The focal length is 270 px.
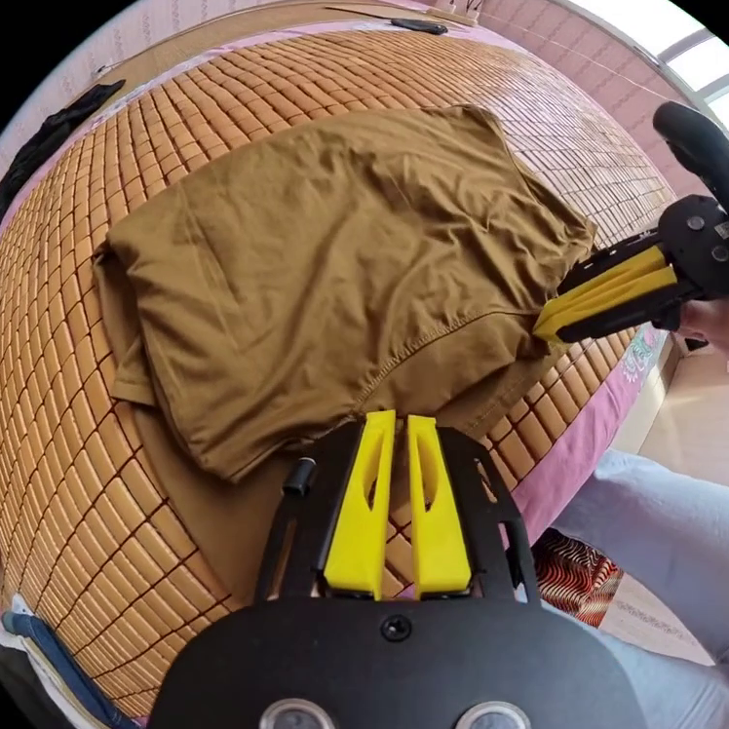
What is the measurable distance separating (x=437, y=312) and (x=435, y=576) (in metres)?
0.184

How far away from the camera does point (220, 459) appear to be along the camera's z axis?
0.560 ft

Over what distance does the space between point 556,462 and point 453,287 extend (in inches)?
7.62

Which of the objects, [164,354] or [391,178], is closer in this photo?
[164,354]

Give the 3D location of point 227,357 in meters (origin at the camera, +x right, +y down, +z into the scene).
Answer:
(-0.094, -0.007, 0.180)

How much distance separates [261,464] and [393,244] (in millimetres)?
195

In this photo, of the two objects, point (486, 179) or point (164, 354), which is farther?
point (486, 179)

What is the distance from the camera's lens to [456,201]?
0.779ft

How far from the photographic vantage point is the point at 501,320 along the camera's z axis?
211 mm

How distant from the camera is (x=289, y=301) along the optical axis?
19.8 cm

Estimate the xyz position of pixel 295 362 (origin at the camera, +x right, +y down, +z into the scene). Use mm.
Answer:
(-48, -2, 189)

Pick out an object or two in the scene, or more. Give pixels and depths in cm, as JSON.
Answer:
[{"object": "mustard-yellow long sleeve shirt", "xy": [326, 258], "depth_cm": 20.4}]

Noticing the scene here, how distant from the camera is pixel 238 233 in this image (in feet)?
0.650

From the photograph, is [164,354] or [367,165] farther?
[367,165]

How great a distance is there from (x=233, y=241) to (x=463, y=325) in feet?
0.628

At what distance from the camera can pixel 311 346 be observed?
0.634ft

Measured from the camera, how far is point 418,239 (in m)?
0.218

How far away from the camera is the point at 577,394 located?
0.755 ft
